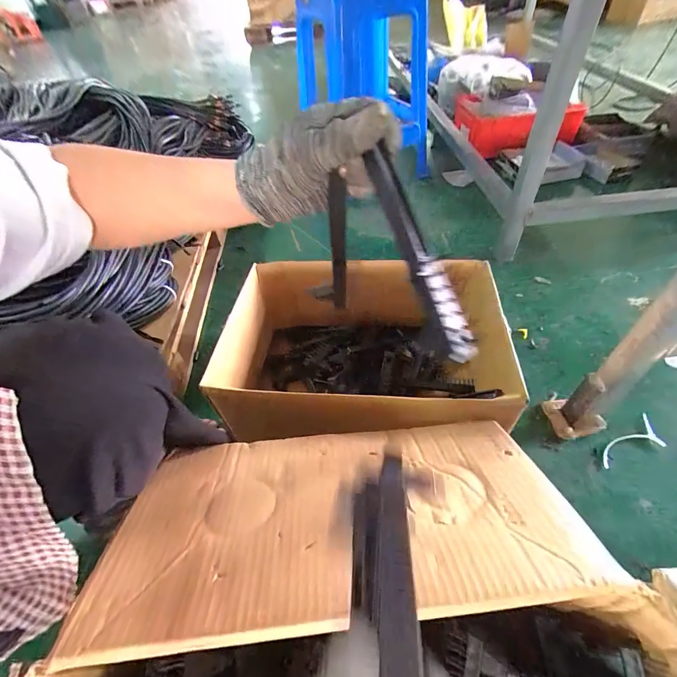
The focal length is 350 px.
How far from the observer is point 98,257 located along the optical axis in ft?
1.90

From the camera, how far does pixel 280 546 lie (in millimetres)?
326

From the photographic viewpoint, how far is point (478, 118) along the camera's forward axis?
1229 millimetres

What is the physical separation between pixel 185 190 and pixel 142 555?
0.33m

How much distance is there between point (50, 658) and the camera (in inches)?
10.16

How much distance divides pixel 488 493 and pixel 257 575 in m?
0.24

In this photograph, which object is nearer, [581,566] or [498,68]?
[581,566]

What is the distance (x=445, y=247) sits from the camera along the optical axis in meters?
1.03

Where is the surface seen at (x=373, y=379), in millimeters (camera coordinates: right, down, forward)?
(66, 76, 657)

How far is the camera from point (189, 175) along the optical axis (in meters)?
0.28

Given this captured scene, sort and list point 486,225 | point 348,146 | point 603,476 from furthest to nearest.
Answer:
1. point 486,225
2. point 603,476
3. point 348,146

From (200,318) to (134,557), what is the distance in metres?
0.62

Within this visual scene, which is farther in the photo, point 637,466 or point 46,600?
point 637,466

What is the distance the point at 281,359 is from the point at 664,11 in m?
2.59

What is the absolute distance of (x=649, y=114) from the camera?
1.26 meters

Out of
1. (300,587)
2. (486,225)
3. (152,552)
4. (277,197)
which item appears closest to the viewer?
(277,197)

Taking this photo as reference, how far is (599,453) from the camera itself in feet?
1.93

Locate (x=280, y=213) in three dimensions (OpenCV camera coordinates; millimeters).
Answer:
(-46, -100, 279)

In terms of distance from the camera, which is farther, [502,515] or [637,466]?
[637,466]

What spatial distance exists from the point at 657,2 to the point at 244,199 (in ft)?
8.62

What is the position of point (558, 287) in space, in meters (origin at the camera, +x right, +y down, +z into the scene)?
(0.526, -0.121, 0.840)

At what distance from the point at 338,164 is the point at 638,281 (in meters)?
0.91

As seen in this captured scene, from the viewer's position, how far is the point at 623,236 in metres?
0.82
